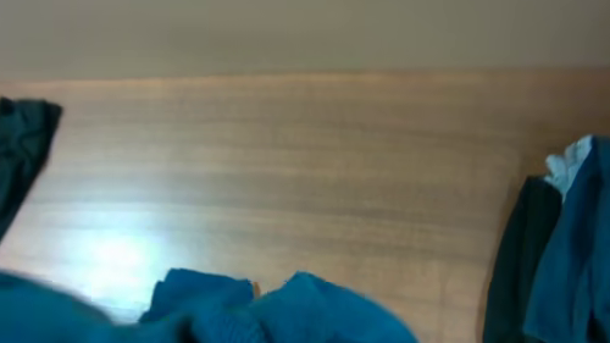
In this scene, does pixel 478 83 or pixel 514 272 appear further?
pixel 478 83

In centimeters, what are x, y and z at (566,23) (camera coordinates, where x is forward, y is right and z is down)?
(50.1, 31.5, -17.8)

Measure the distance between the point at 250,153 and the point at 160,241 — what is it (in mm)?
180

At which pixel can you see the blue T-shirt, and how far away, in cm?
[299,324], 8.3 cm

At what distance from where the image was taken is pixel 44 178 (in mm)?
617

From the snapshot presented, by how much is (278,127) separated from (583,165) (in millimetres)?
378

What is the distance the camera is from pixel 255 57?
0.608 meters

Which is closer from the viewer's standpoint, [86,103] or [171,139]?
[171,139]

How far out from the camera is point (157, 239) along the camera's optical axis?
0.544m

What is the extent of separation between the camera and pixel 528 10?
487mm

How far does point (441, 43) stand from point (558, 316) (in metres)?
0.359

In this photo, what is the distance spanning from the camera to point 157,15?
0.540 m

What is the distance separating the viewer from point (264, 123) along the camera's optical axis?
23.74 inches

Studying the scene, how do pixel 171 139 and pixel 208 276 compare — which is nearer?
pixel 208 276

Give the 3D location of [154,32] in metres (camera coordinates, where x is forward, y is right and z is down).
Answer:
(0.572, -0.220, -0.203)

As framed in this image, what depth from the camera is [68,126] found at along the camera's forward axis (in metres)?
0.658

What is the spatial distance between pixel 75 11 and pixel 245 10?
0.248 metres

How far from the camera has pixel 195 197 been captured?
1.852ft
